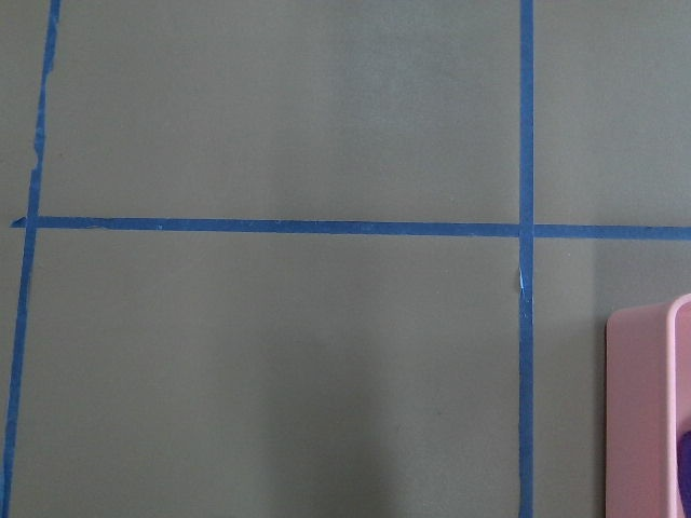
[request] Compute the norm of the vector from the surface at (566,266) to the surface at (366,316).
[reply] Roughly 155 mm.
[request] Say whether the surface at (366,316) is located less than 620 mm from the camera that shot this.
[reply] Yes.
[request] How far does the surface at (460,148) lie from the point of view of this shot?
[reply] Roughly 390 mm.
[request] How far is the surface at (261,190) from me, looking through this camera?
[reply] Roughly 402 mm.
